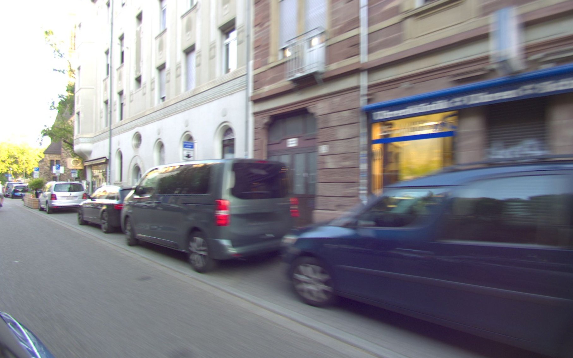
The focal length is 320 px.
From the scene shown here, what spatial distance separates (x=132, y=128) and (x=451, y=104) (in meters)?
17.5

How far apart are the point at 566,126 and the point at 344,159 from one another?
13.3 ft

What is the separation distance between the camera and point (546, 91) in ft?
17.1

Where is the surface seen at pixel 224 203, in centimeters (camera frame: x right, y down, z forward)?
(-95, 37, 480)

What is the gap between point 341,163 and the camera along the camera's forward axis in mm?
7905

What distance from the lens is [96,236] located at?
28.7 feet

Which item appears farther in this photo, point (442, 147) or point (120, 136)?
point (120, 136)

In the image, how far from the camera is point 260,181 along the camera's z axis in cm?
534

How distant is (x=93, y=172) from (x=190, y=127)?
16.4 m

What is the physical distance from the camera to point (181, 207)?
559 cm

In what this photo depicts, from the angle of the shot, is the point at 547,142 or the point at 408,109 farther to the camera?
the point at 408,109

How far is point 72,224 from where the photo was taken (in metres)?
11.5

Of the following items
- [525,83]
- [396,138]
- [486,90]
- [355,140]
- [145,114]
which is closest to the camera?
[525,83]

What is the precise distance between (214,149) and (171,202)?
6.62m

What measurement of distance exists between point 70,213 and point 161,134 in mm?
6444

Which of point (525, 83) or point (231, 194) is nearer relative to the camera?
point (231, 194)

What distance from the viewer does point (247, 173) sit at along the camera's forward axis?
5.26 m

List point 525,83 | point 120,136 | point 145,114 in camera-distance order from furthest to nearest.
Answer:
point 120,136
point 145,114
point 525,83

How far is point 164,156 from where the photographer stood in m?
16.1

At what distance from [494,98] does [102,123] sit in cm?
2456

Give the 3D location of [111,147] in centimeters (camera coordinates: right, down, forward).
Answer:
(-1204, -211, 2134)

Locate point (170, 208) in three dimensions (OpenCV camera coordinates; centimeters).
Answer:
(-216, 52, 581)

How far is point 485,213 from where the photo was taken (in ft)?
8.89
